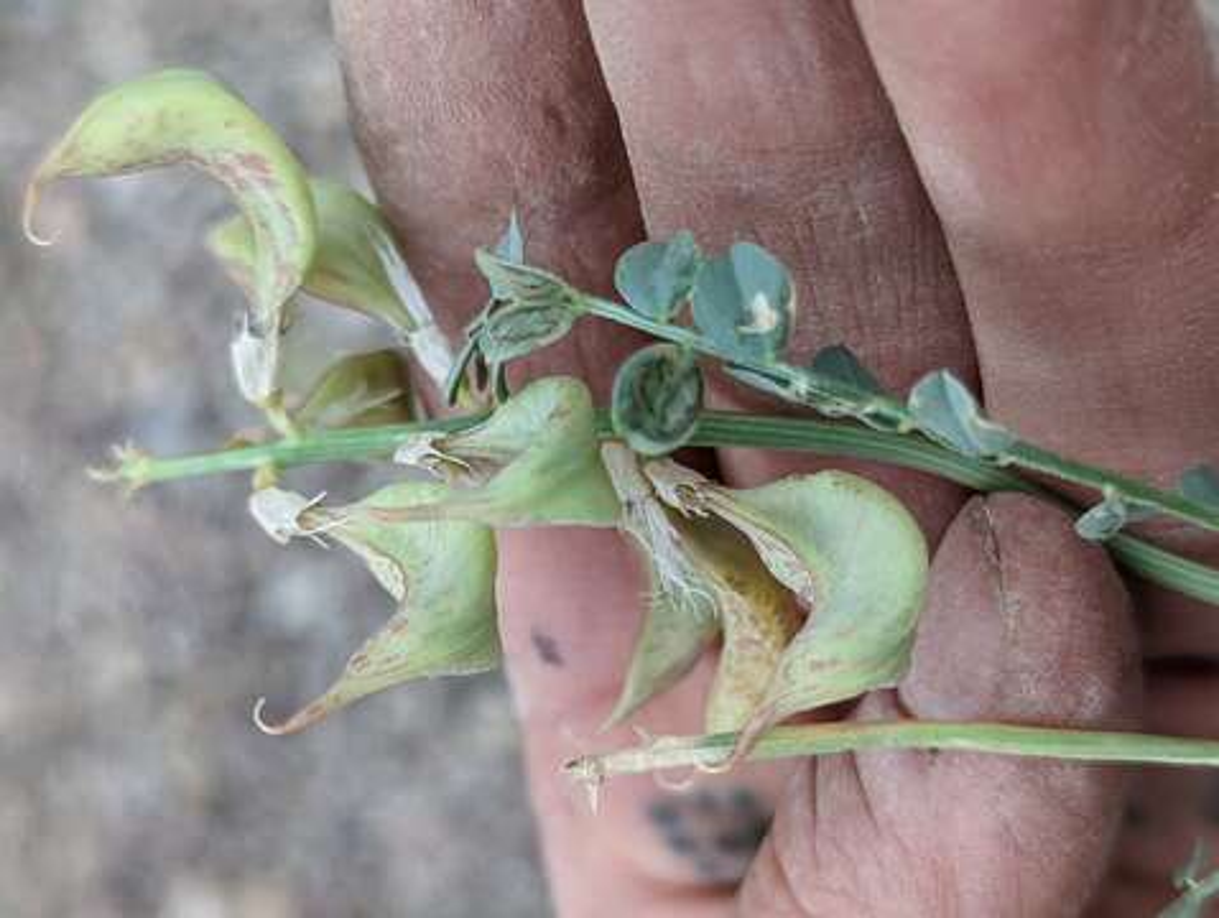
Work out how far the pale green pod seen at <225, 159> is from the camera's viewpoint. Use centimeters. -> About 20.5 centimeters.
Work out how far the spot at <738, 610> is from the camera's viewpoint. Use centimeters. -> About 21.0 centimeters.
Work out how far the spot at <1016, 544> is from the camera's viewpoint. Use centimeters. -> About 21.6 centimeters.
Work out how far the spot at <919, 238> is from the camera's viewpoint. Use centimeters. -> About 22.3 centimeters.
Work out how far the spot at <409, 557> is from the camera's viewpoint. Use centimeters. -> About 19.5 centimeters.
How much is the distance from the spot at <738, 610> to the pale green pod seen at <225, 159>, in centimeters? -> approx 5.2 centimeters
